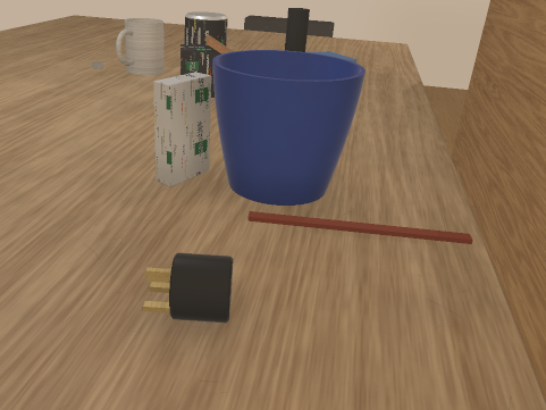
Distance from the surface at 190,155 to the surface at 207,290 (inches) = 9.8 in
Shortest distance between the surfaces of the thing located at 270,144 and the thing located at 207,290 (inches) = 6.0 in
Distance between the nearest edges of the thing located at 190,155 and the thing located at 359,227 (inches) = 3.8 in
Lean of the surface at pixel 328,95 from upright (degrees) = 4°
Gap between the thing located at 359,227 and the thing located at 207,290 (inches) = 4.9 in
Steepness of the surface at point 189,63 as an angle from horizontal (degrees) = 90°
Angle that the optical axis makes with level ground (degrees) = 25°
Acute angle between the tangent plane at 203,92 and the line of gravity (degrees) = 0°
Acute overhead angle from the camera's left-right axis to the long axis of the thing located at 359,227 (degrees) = 4°
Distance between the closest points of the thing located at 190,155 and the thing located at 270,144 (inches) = 0.3 in
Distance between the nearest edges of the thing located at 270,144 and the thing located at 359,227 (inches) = 1.0 in
